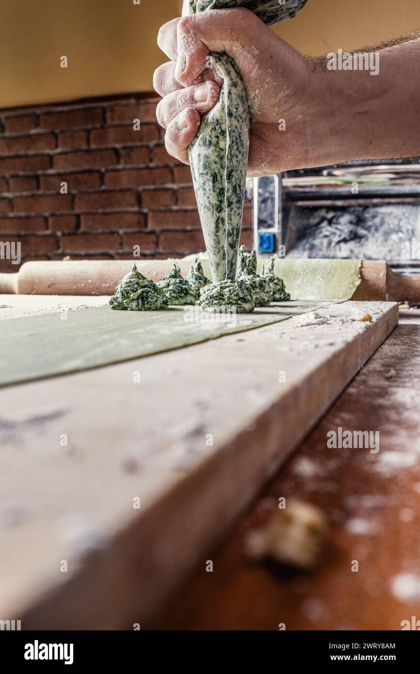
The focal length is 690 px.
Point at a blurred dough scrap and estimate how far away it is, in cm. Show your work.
Position in the image: (290, 537)
Edge pixels: (247, 553), (326, 522)
Apparent size = √((326 - 247)² + (553 - 522)²) = 85 px
True size ≈ 2.7 cm
Distance = focal length × true size / apparent size = 690 × 2.7 / 85 = 21.9 cm
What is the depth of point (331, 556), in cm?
21.9
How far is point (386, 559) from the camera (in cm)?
21.8
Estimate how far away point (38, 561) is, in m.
0.18
